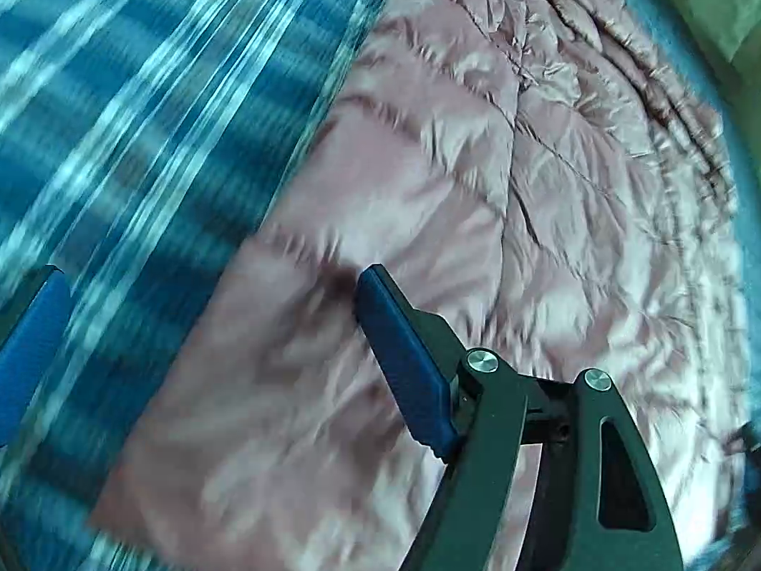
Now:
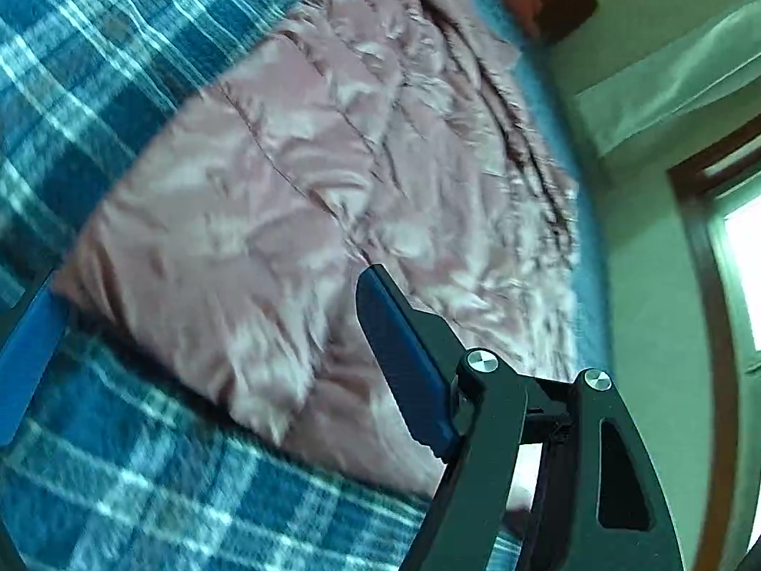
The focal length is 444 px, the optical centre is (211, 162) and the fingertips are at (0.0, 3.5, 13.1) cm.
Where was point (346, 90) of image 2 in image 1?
[451, 142]
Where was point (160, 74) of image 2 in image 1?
[199, 216]
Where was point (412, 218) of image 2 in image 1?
[558, 279]
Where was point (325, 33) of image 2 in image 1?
[409, 70]
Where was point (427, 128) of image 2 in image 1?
[558, 137]
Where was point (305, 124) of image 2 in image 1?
[400, 228]
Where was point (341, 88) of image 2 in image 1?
[445, 141]
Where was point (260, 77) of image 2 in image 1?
[323, 197]
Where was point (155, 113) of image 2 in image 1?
[197, 278]
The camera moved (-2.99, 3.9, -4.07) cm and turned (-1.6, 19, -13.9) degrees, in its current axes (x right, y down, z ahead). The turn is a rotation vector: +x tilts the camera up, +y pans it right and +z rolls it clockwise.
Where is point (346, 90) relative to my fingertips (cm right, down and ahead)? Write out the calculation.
Match in image 1: (451, 142)
Lens distortion: significant, but it mostly cancels in the depth
Without the rotation = (451, 142) rotated by (1.6, -19, 13.9) degrees = (285, 168)
Parallax in y = 168 - 90 = 78 px
Pixels from centre = 168 - 162 = 6 px
Depth = (focal length * move down - pixels from centre * move ahead) / parallax = (444 * 3.9 - 6 * (-4.07)) / 78 = (1731.6 - (-24.42)) / 78 = 1756.02 / 78 = 22.5 cm
Right of the camera ≈ 7.1 cm
Down from the camera ≈ -3.8 cm
From the fingertips = (right, down, depth) - fingertips = (7.1, -3.8, 22.5) - (0.0, 3.5, 13.1) = (7.1, -7.3, 9.4) cm
Would closing now pinch that exact spot? no
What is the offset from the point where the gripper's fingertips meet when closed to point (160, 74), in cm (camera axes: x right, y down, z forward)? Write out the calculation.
Match in image 1: (199, 216)
Lens distortion: small
Without the rotation = (199, 216) rotated by (1.6, -19, 13.9) degrees = (34, 183)
Parallax in x = 34 - 160 = -126 px
Pixels from centre = 34 - 211 = -177 px
Depth = (focal length * move right - pixels from centre * move ahead) / parallax = (444 * (-2.99) - (-177) * (-4.07)) / (-126) = (-1327.56 - 720.39) / (-126) = -2047.95 / (-126) = 16.3 cm
Right of the camera = (x - centre x) * depth / focal length = (160 - 211) * 16.3 / 444 = -1.9 cm
Down from the camera = (y - centre y) * depth / focal length = (74 - 162) * 16.3 / 444 = -3.2 cm
From the fingertips = (right, down, depth) - fingertips = (-1.9, -3.2, 16.3) - (0.0, 3.5, 13.1) = (-1.9, -6.7, 3.2) cm
Would closing now pinch that exact spot? no
